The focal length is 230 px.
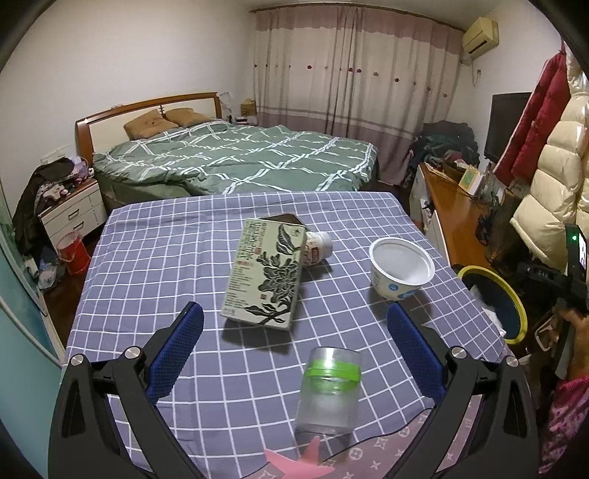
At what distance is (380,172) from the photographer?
9.005ft

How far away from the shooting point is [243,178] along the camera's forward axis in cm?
102.5

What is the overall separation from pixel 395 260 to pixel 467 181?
1648 millimetres

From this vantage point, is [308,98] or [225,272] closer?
[225,272]

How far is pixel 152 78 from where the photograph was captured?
157.6 cm

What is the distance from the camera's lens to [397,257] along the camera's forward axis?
304 mm

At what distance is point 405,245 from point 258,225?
20.8cm

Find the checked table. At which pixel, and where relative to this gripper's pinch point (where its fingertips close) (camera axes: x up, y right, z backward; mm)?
[147, 258], offset (9, -229, -175)

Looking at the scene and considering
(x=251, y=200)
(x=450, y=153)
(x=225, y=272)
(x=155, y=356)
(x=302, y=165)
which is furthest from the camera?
(x=450, y=153)

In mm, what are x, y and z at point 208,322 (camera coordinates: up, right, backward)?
(-91, -96, -234)

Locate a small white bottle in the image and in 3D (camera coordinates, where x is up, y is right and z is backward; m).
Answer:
(318, 247), at (-0.007, 0.035, -0.302)

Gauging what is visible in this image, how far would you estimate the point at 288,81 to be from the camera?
262.2cm

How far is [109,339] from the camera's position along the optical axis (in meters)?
0.185

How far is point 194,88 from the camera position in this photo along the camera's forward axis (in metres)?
2.151

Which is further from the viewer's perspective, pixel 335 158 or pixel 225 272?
pixel 335 158

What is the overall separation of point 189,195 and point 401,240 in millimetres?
940

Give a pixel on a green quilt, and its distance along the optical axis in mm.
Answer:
(239, 158), 1253 mm

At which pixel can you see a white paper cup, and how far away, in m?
[399,267], 0.301 m

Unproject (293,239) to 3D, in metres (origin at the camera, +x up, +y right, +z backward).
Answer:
(0.003, 0.001, -0.248)

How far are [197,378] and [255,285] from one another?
11.6 cm

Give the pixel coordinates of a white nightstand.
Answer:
(74,214)

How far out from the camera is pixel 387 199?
0.491m

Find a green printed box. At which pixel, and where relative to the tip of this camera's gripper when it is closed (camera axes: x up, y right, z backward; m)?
(267, 273), offset (0.002, -0.026, -0.104)
